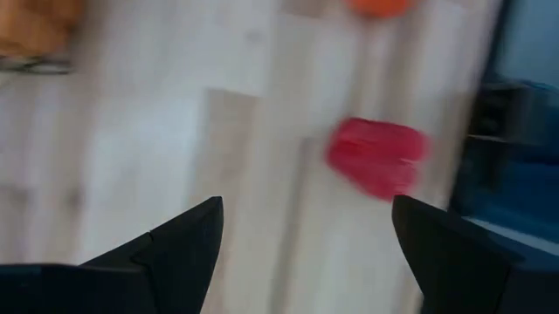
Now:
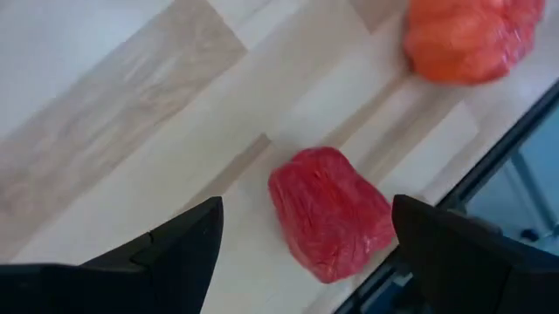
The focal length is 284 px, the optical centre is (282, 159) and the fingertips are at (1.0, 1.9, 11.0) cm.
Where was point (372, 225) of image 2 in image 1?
[410, 151]
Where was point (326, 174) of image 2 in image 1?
[358, 139]
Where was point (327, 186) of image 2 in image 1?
[364, 145]
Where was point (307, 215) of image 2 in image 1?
[360, 171]
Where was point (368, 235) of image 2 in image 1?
[412, 159]
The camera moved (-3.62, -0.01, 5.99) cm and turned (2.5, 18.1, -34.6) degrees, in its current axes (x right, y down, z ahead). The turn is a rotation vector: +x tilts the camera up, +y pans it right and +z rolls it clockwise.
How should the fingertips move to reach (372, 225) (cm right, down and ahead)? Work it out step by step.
In image 1: (410, 151)
Lens distortion: small
Without the rotation = (410, 151) rotated by (-2.5, -18.1, 34.6) degrees = (298, 206)
Disparity in x = 298 − 372 = -74 px
Pixels from centre = 298 − 282 = 16 px
Depth = (focal length × move right − pixels from centre × move ahead) / disparity = (284 × (-3.62) − 16 × 5.99) / (-74) = (-1028.08 − 95.84) / (-74) = -1123.92 / (-74) = 15.2 cm
Right of the camera = (x − centre x) × depth / focal length = (372 − 282) × 15.2 / 284 = 4.8 cm
Down from the camera = (y − centre y) × depth / focal length = (225 − 159) × 15.2 / 284 = 3.5 cm
Offset = (right, down, depth) − fingertips = (4.8, 3.5, 15.2) − (1.0, 1.9, 11.0) = (3.8, 1.6, 4.2) cm
Between the fingers? no
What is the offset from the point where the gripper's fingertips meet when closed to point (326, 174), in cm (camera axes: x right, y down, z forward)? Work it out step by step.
In image 1: (358, 139)
Lens distortion: small
Without the rotation = (358, 139) rotated by (-2.5, -18.1, 34.6) degrees = (266, 170)
Disparity in x = 266 − 326 = -60 px
Pixels from centre = 266 − 282 = -16 px
Depth = (focal length × move right − pixels from centre × move ahead) / disparity = (284 × (-3.62) − (-16) × 5.99) / (-60) = (-1028.08 − (-95.84)) / (-60) = -932.24 / (-60) = 15.5 cm
Right of the camera = (x − centre x) × depth / focal length = (326 − 282) × 15.5 / 284 = 2.4 cm
Down from the camera = (y − centre y) × depth / focal length = (174 − 159) × 15.5 / 284 = 0.8 cm
Offset = (right, down, depth) − fingertips = (2.4, 0.8, 15.5) − (1.0, 1.9, 11.0) = (1.4, -1.1, 4.5) cm
Between the fingers? no
